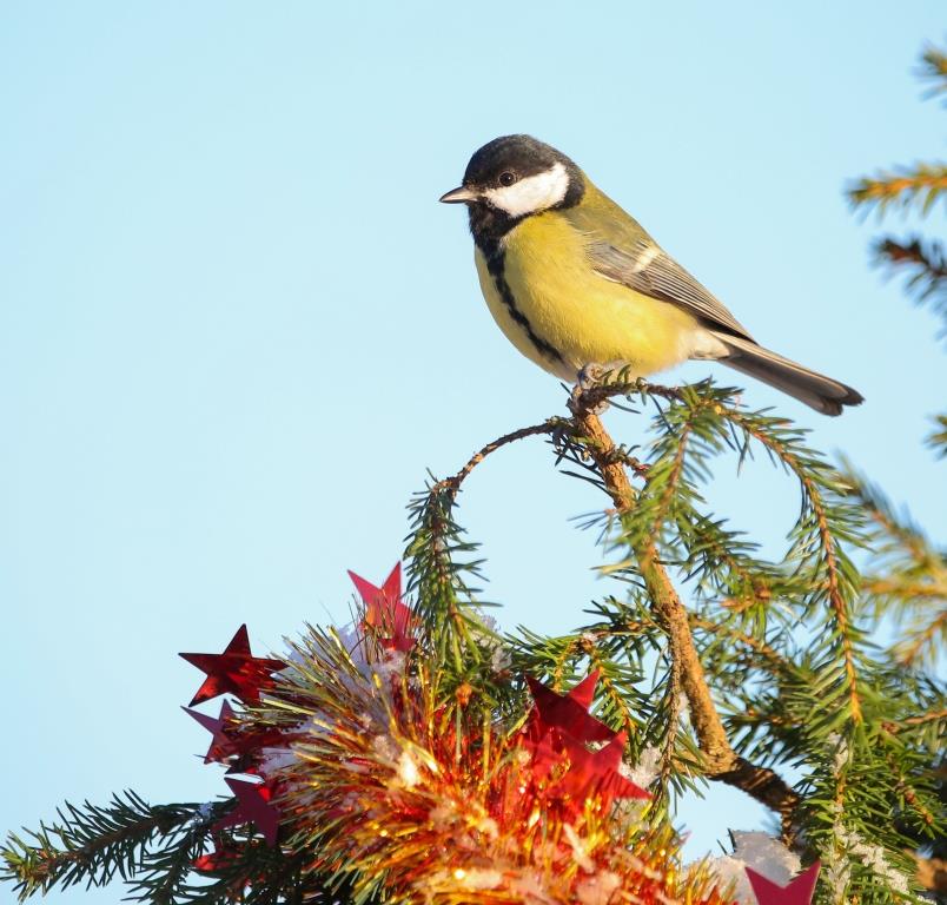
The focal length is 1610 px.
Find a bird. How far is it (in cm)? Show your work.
Position in the image: (598, 279)
Endpoints: (457, 187), (839, 414)
Size in pixels = sqrt((839 - 457)^2 + (414 - 187)^2) = 444 px
Real size: about 12.6 cm
Depth = focal length * real size / size in pixels = 1610 * 12.6 / 444 = 45.7 cm
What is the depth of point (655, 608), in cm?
29.5
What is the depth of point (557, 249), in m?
0.445
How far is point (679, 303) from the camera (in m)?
0.469
